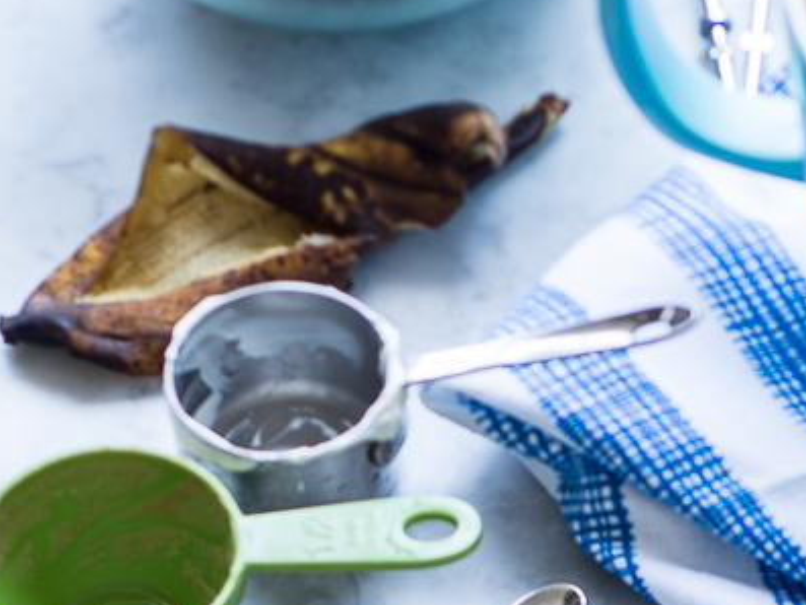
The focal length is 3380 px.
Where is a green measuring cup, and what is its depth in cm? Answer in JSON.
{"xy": [161, 569], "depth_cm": 89.1}
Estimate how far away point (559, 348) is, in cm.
90.1
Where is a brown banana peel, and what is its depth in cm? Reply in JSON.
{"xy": [260, 220], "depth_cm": 96.5}
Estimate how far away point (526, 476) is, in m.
0.93
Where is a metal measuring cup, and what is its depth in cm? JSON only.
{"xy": [329, 386], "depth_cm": 92.0}
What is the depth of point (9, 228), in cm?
97.1
